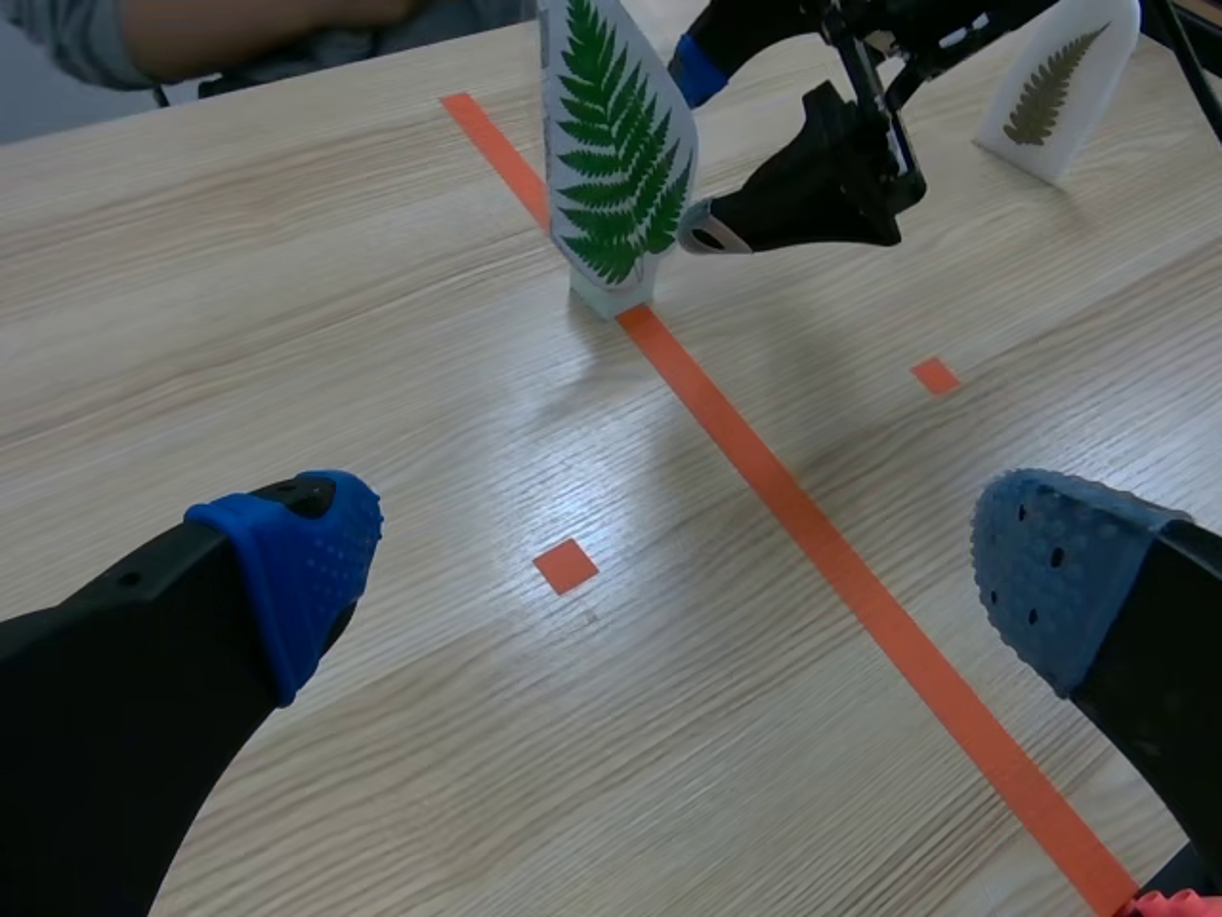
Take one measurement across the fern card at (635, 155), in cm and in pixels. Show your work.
Real span ≈ 5.9 cm
Opposite edges: (546, 161), (697, 152)
Span in pixels = √((697 − 546)² + (161 − 152)²) = 151 px
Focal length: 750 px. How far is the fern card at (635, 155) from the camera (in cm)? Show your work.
Depth = focal length × real span / span in pixels = 750 × 5.9 / 151 = 29.3 cm
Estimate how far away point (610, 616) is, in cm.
28.8
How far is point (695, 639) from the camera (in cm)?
28.6
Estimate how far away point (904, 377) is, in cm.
35.8
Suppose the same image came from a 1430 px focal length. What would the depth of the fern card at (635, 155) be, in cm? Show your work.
Depth = focal length × real span / span in pixels = 1430 × 5.9 / 151 = 55.9 cm
